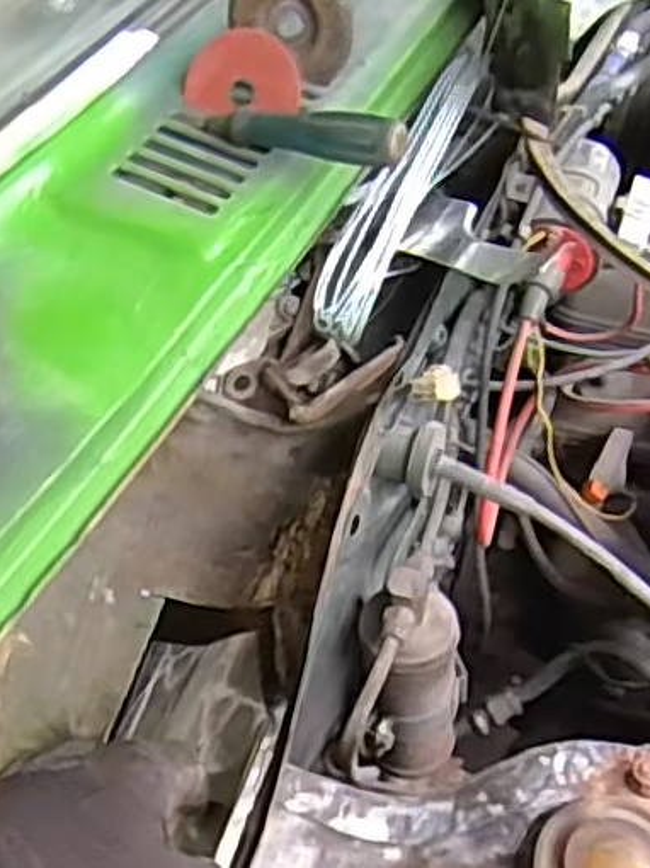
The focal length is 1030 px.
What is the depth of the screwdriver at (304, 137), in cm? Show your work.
Edge pixels: (205, 117), (406, 146)
Real span across the view ≈ 11.6 cm
Span in the image = sqrt((406 - 205)^2 + (146 - 117)^2) = 203 px
Distance from the camera = focal length * real span / span in the image = 1030 * 11.6 / 203 = 58.9 cm
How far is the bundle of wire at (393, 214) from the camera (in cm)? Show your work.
Edge pixels: (462, 50), (326, 337)
Real span across the view ≈ 19.8 cm
Span in the image = sqrt((462 - 326)^2 + (337 - 50)^2) = 318 px
Distance from the camera = focal length * real span / span in the image = 1030 * 19.8 / 318 = 64.1 cm
